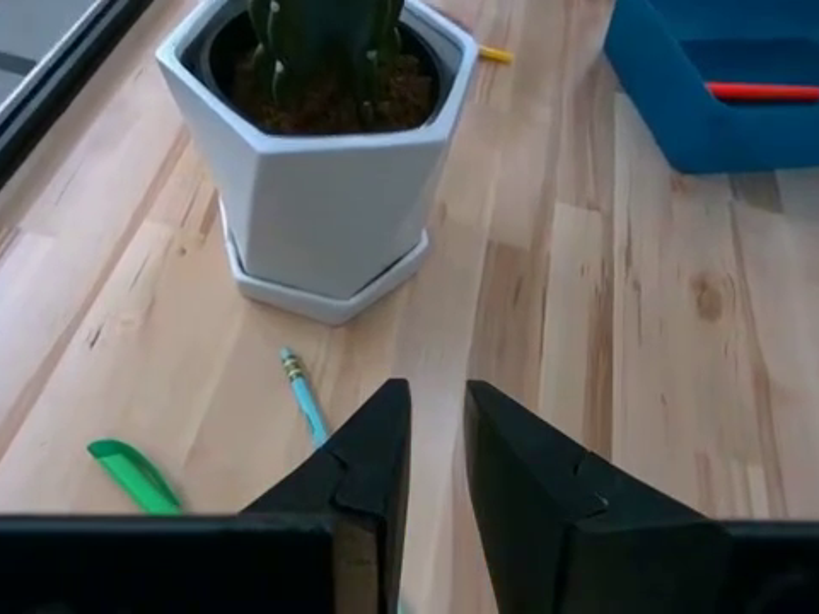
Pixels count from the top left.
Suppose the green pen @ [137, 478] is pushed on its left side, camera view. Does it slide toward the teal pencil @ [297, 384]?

Yes

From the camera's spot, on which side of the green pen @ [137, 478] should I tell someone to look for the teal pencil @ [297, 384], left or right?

Right

